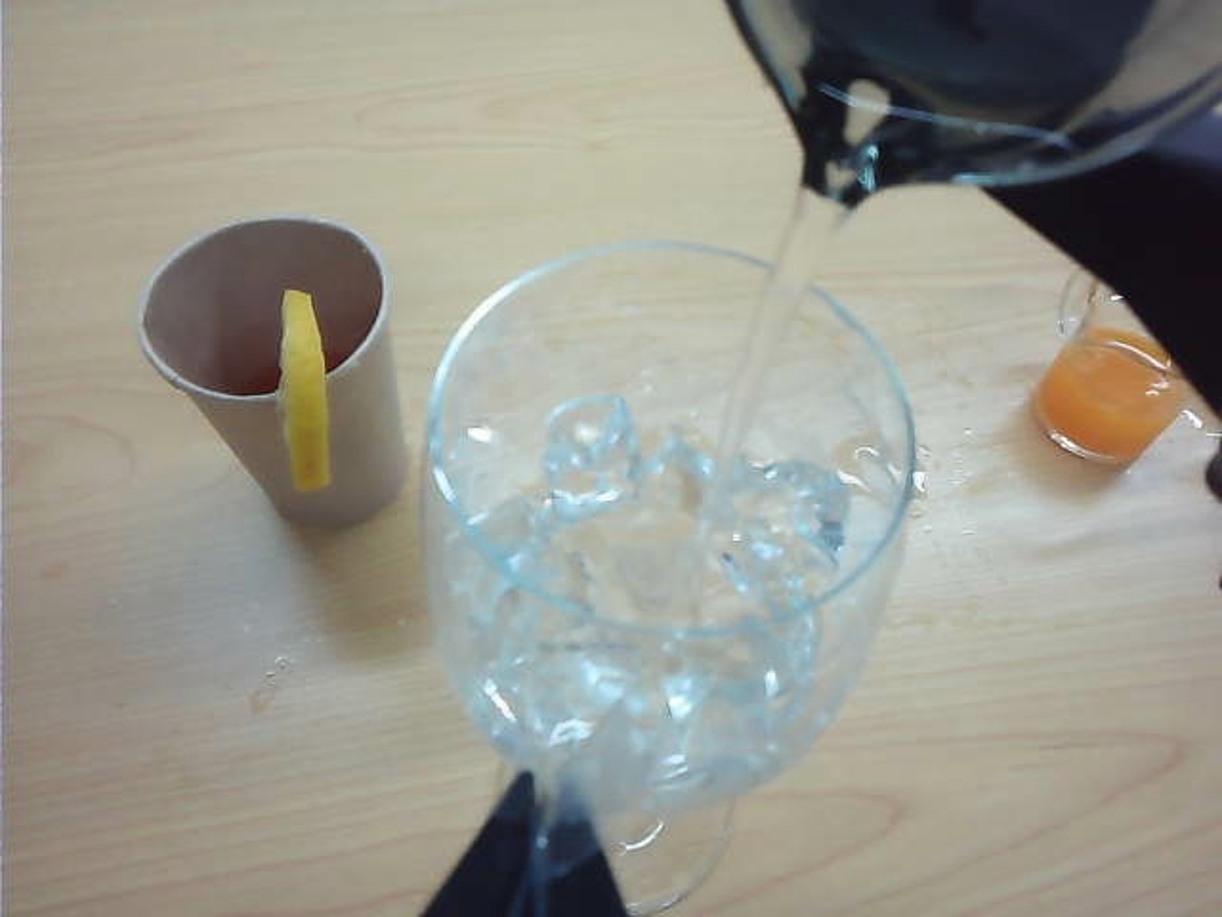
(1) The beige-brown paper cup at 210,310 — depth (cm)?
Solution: 29.1 centimeters
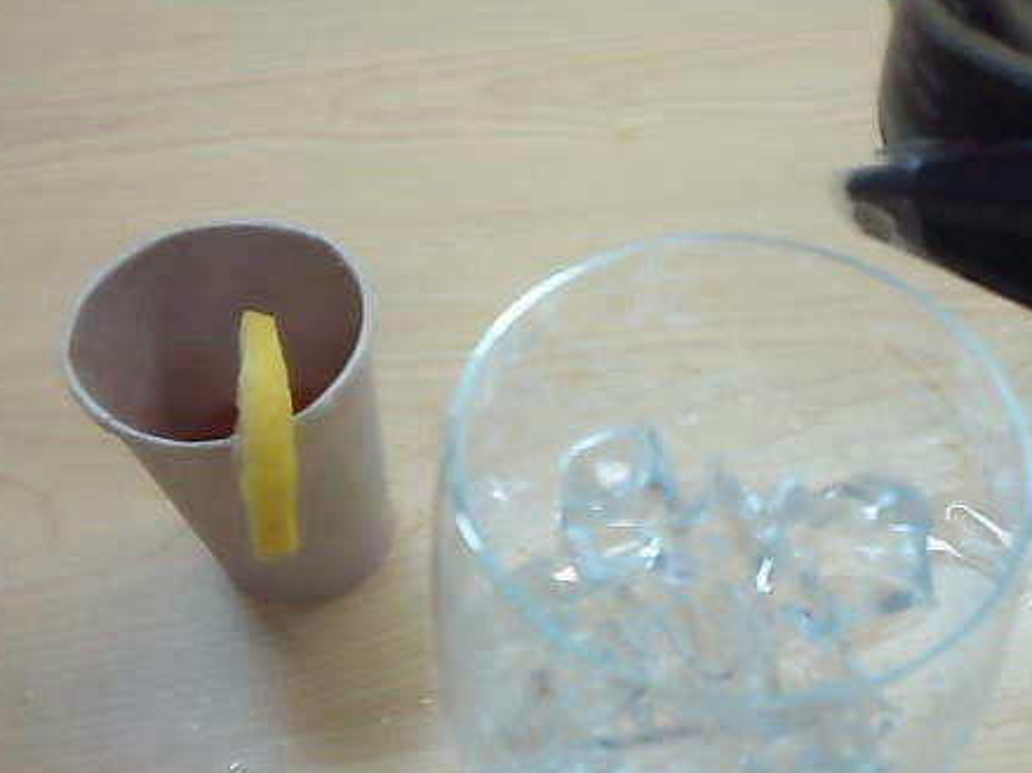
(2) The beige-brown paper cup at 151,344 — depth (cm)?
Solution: 29.2 centimeters
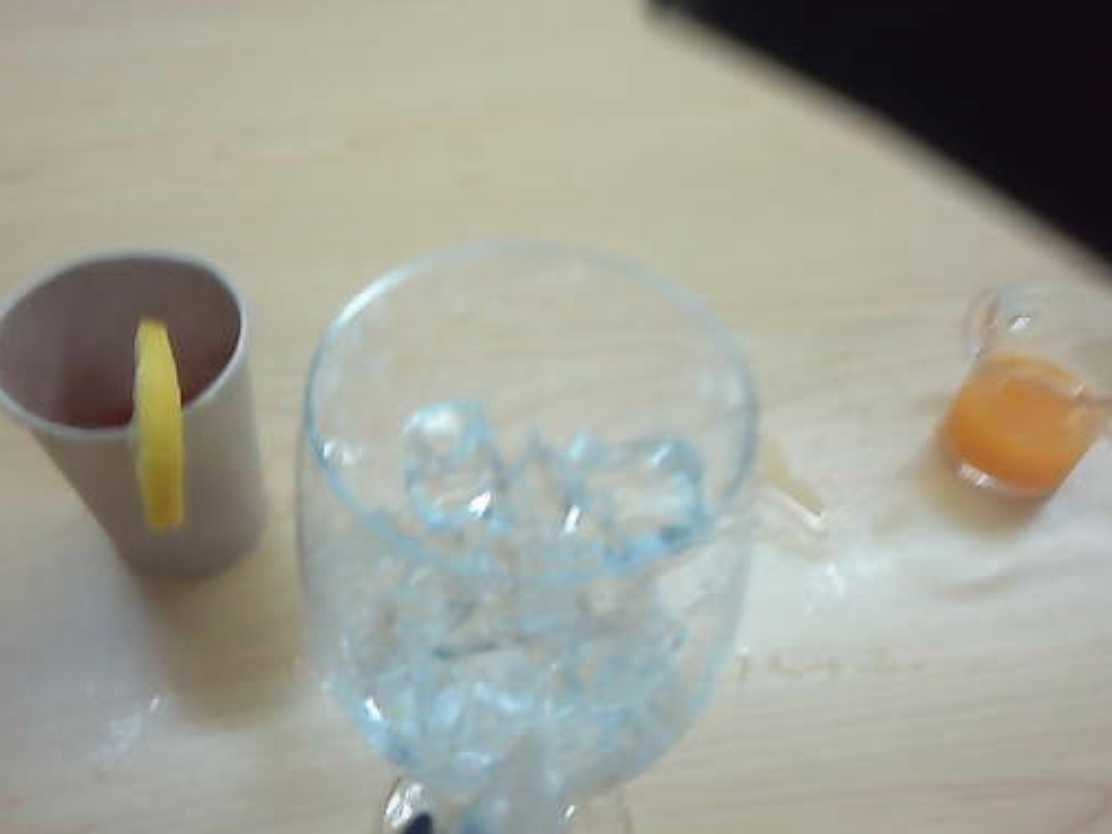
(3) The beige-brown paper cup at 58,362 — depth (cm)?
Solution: 32.0 centimeters
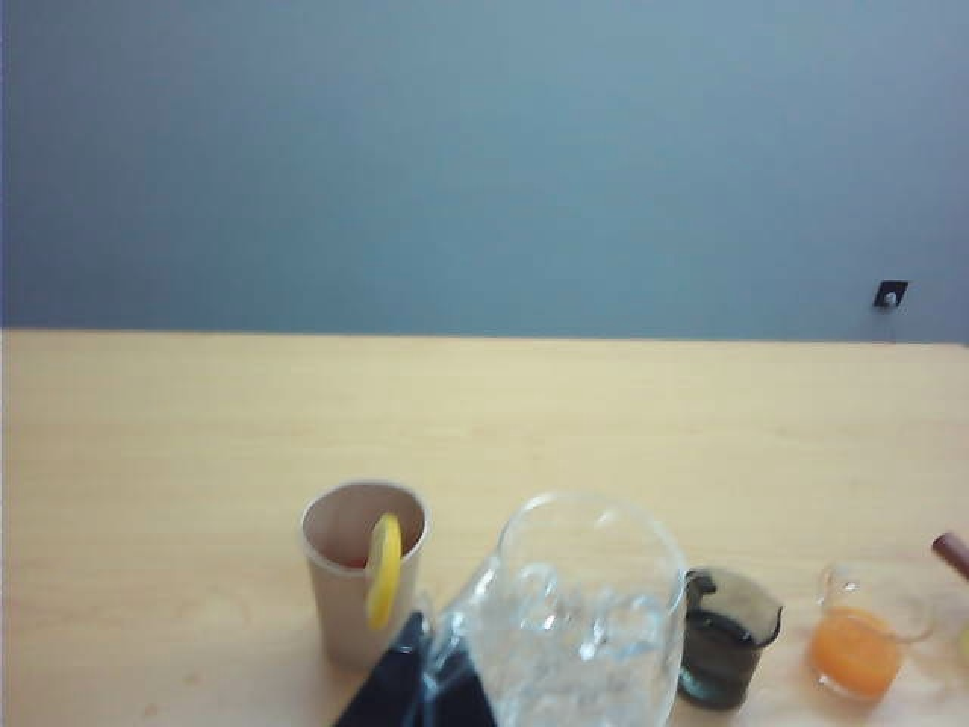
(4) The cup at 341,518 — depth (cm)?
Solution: 42.8 centimeters
